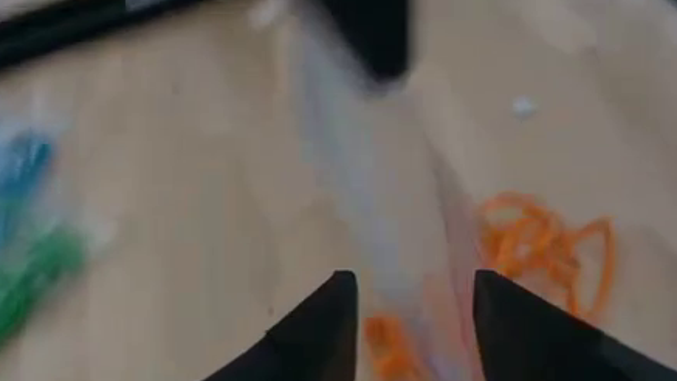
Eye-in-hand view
Between the surface at (414,121) and the surface at (278,279), the more distant from the lens is the surface at (414,121).
Measured from the camera, the surface at (298,177) is 37 cm away.
The depth of the surface at (281,264) is 33 cm.
